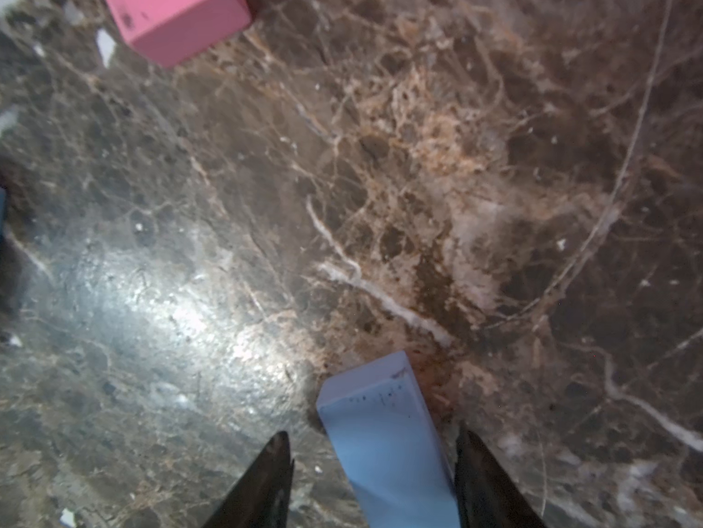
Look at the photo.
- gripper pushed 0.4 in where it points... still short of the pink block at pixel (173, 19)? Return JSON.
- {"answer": true}
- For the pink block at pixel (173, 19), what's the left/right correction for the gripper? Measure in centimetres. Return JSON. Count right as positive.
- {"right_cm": -4.7}
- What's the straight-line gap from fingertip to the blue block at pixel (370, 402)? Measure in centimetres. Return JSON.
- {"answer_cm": 1.7}
